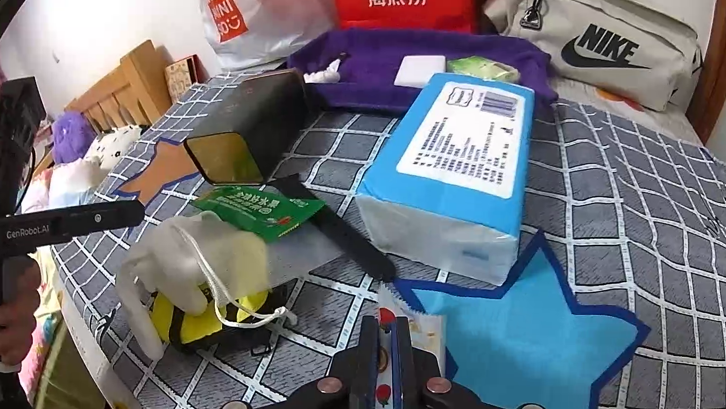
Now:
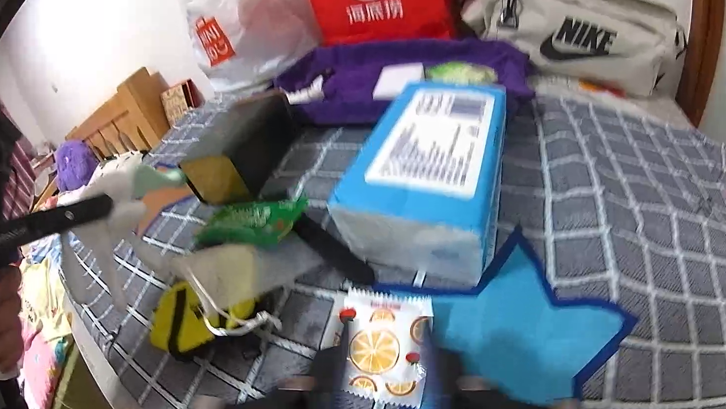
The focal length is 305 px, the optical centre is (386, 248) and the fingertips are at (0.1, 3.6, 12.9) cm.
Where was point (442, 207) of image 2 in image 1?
[480, 205]
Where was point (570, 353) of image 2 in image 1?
[589, 359]
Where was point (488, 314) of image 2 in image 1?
[512, 317]
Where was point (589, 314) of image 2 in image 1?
[607, 322]
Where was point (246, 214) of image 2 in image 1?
[256, 197]
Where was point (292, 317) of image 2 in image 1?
[306, 311]
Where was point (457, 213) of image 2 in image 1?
[495, 212]
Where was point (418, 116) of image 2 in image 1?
[449, 108]
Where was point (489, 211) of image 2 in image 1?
[520, 212]
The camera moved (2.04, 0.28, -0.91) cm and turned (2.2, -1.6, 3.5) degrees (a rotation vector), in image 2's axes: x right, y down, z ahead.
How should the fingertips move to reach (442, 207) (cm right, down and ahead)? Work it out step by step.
Match in image 1: (480, 205)
Lens distortion: small
Without the rotation = (480, 205) rotated by (-2.2, 1.6, -3.5) degrees = (486, 211)
Parallax in x = 486 - 442 = 44 px
Pixels from centre = 486 - 386 = 100 px
Depth = (focal length × move right - pixels from centre × move ahead) / parallax = (305 × 2.04 - 100 × (-0.91)) / 44 = (622.2 - (-91)) / 44 = 713.2 / 44 = 16.2 cm
Right of the camera = (x - centre x) × depth / focal length = (442 - 386) × 16.2 / 305 = 3.0 cm
Down from the camera = (y - centre y) × depth / focal length = (207 - 248) × 16.2 / 305 = -2.2 cm
From the fingertips = (right, down, depth) - fingertips = (3.0, -2.2, 16.2) - (0.1, 3.6, 12.9) = (2.9, -5.8, 3.3) cm
Between the fingers? no
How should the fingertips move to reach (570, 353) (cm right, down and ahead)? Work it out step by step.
Match in image 1: (589, 359)
Lens distortion: too large to triangulate
Depth ≈ 14.0 cm
Right of the camera ≈ 10.3 cm
Down from the camera ≈ 5.8 cm
From the fingertips = (right, down, depth) - fingertips = (10.3, 5.8, 14.0) - (0.1, 3.6, 12.9) = (10.2, 2.2, 1.1) cm
Between the fingers? no
